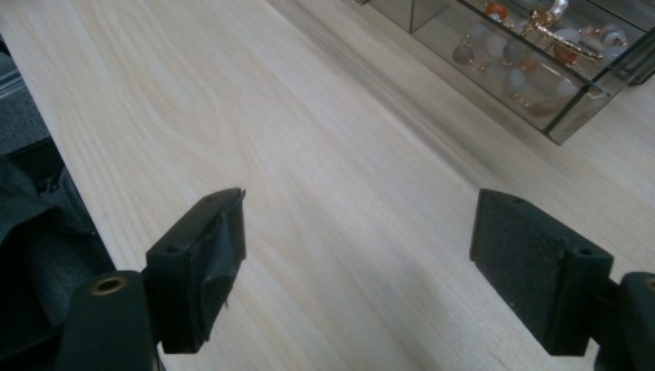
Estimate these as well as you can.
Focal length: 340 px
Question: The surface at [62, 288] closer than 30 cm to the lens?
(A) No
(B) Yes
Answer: B

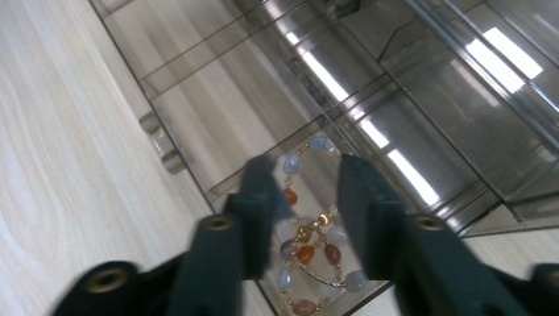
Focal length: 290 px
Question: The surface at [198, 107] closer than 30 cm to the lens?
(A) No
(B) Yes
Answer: B

